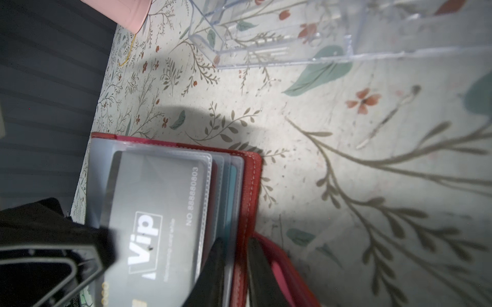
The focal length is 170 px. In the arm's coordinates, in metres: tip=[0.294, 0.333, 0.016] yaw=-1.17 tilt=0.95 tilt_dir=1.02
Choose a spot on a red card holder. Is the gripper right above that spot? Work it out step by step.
Red card holder: at (252, 158)
Spot straight below the gripper: (239, 248)
Error right in the picture ≈ 0.011 m
Error up in the picture ≈ 0.045 m
Picture right, in the arm's axes = (cos(yaw), sin(yaw)) = (cos(-1.17), sin(-1.17)) = (0.390, -0.921)
Picture up, in the arm's axes = (-sin(yaw), cos(yaw)) = (0.921, 0.390)
Move = error right · picture right + error up · picture up = 0.011 · (0.390, -0.921) + 0.045 · (0.921, 0.390) = (0.046, 0.007) m
New position = tip + move = (0.294, 0.333) + (0.046, 0.007) = (0.340, 0.340) m
Length of the move = √(0.046² + 0.007²) = 0.047 m
Lined up (within 0.02 m)? 0.047 ≥ 0.02, so no
